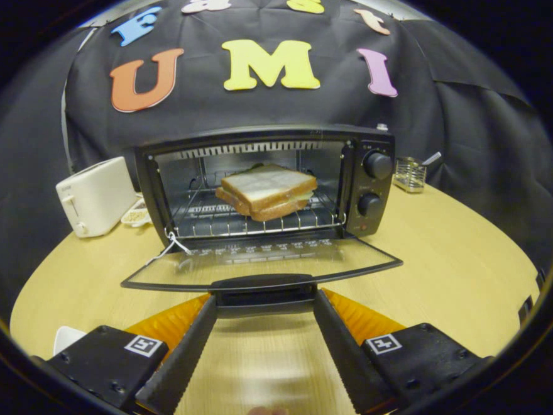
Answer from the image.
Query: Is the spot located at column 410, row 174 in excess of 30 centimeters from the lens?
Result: Yep
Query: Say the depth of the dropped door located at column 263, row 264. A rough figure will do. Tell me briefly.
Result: Estimated at 29 centimeters.
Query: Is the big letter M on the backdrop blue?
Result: No, the big letter M is yellow.
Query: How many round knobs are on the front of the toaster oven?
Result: Two knobs
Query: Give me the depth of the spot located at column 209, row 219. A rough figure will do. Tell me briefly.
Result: Close to 33 centimeters.
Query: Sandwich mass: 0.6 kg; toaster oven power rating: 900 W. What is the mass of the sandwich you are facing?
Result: The sandwich has a mass of 0.6 kg.
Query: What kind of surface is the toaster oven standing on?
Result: A light wood-coloured table
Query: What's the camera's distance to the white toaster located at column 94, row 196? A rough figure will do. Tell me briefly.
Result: 31 centimeters from the camera.
